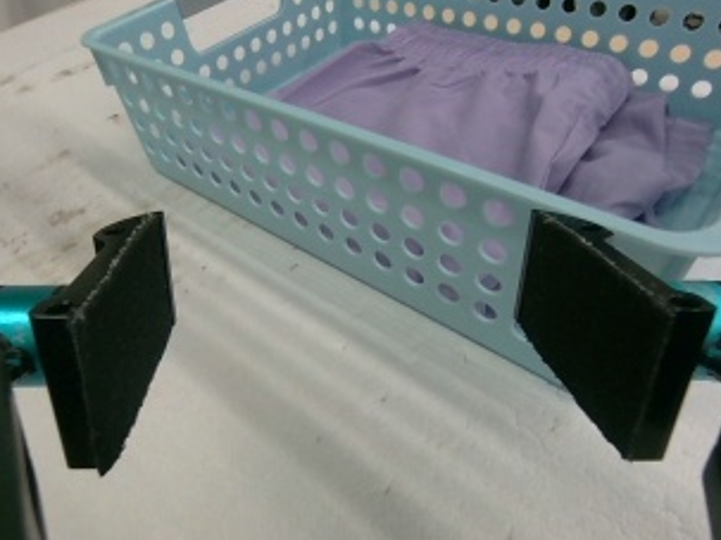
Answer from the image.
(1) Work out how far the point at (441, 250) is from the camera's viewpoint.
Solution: 18.3 centimeters.
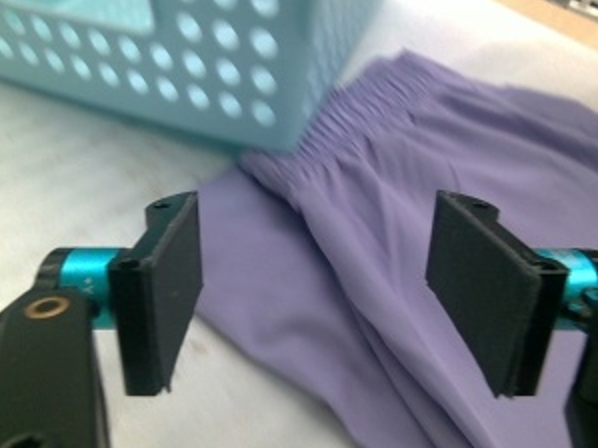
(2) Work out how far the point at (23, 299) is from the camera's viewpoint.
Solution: 6.8 centimeters.
